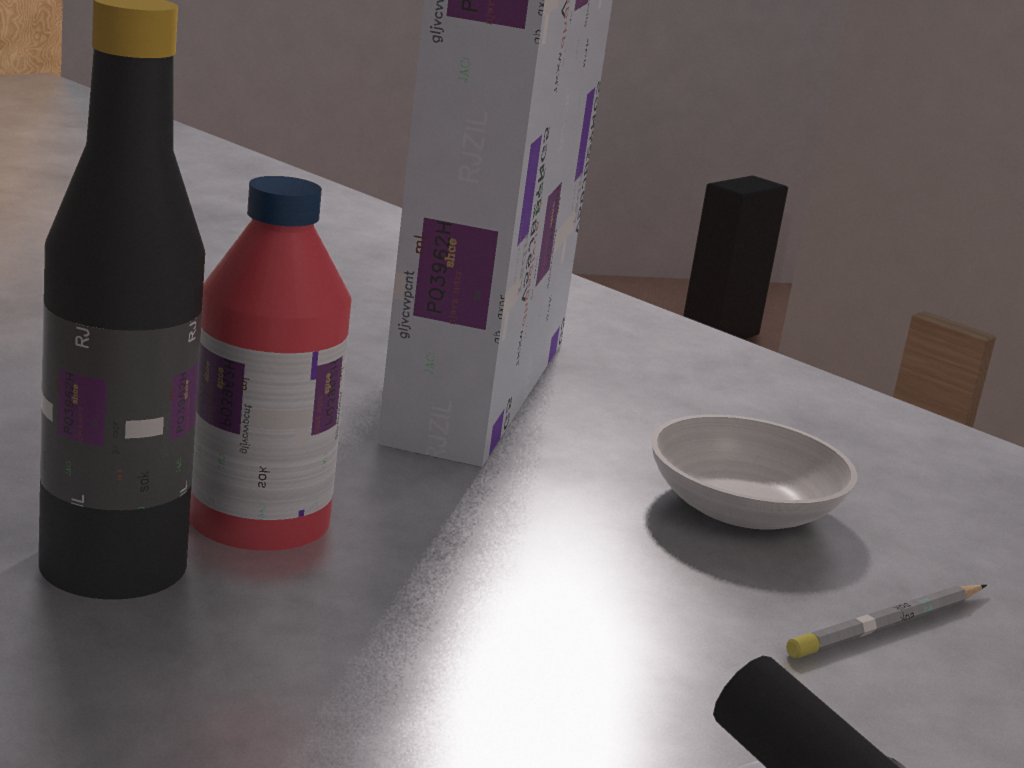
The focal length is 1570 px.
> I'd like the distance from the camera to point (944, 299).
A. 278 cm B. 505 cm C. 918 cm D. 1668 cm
A
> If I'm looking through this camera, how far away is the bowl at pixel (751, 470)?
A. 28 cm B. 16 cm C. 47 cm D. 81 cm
D
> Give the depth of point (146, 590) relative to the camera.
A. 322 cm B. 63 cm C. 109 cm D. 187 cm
B
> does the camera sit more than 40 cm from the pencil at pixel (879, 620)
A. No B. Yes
B
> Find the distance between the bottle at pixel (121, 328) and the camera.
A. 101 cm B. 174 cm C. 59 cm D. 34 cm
C
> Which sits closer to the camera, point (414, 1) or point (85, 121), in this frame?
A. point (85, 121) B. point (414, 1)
A
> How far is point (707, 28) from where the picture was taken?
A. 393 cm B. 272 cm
A
